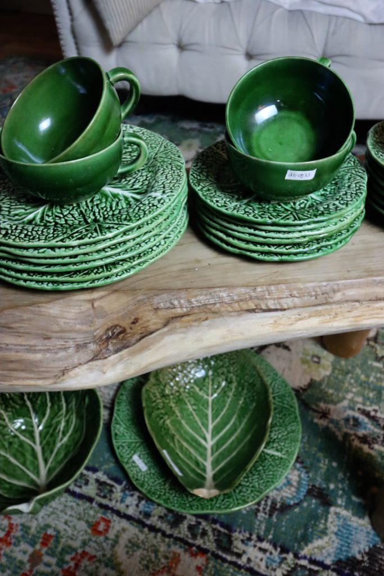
Now determine: the green ceramic teacup at (284,172) or the leaf-vein pattern plate at (167,482), which is farther from the camera?
leaf-vein pattern plate

How much deeper does the spot at pixel (236,363) sit in the image than the spot at pixel (285,172)? (Unit: cm) Just the number.
36.1

Give the 3D distance separating the green leaf-shaped dish at (209,419) and the green ceramic teacup at (284,172). (Unit: cm) Just the number.
43.3

Distance of the leaf-vein pattern plate at (167,482) relative to the stack of green plates at (276,218)? (Unit: cm) Just the number.
41.9

